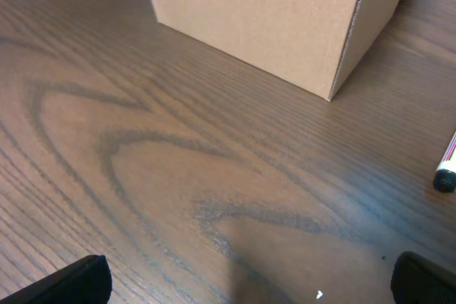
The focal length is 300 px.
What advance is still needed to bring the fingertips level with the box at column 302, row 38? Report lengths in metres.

~0.155 metres

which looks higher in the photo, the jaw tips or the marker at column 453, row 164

The marker at column 453, row 164

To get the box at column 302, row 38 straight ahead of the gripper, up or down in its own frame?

Up

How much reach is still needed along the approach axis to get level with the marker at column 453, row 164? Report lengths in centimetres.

~10.5 centimetres

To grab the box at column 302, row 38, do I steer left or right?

Right

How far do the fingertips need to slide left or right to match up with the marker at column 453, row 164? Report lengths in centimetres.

Right 13.2 centimetres

